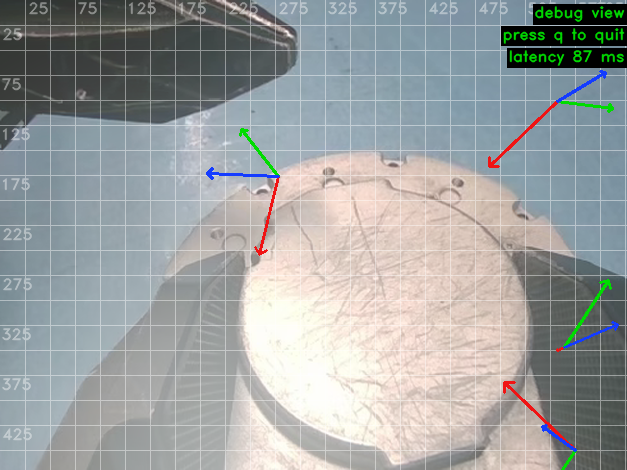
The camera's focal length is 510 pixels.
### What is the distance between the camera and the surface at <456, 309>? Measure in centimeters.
9.0

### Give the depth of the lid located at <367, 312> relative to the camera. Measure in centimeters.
9.1

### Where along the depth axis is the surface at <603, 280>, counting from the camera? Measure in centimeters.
8.0

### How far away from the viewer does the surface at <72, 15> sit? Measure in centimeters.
8.6

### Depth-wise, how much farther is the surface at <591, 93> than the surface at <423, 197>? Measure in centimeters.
9.6

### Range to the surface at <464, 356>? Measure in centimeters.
8.4

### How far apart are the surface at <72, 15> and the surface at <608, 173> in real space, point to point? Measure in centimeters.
17.3

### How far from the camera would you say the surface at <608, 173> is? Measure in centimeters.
17.6

